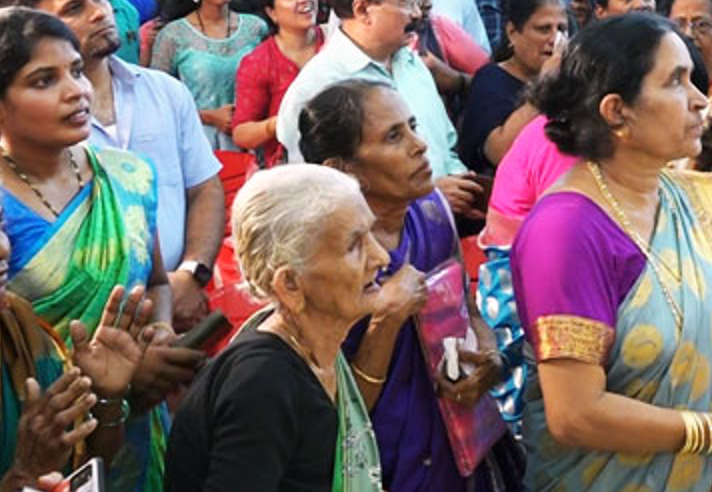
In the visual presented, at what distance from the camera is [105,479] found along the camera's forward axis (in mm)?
1933

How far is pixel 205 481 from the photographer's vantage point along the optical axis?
1507 millimetres

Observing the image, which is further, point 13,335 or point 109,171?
point 109,171

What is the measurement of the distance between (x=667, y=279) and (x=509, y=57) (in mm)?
1788

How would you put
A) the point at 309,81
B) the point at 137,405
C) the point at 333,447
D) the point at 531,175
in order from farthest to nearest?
the point at 309,81
the point at 531,175
the point at 137,405
the point at 333,447

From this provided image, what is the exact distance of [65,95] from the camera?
2003 mm

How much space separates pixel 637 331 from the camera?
1.74 m

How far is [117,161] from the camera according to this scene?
7.01 ft

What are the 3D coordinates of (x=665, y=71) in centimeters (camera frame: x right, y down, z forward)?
(49, -27, 177)

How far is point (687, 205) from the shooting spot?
6.17ft

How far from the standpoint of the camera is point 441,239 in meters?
2.12

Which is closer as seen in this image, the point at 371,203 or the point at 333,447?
the point at 333,447

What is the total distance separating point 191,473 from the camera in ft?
5.01

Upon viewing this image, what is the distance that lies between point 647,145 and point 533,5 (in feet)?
4.59

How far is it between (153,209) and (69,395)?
58cm

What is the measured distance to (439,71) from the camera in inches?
145

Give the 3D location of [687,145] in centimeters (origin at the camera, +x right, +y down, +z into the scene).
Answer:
(53, -16, 180)

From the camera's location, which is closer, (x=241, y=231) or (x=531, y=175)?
(x=241, y=231)

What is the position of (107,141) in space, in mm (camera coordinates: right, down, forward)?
(-527, -223, 2433)

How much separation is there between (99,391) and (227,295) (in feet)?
2.29

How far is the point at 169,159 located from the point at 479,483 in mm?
1002

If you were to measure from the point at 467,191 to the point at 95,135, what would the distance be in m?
0.86

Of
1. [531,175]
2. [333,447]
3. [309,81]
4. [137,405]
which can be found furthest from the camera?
[309,81]
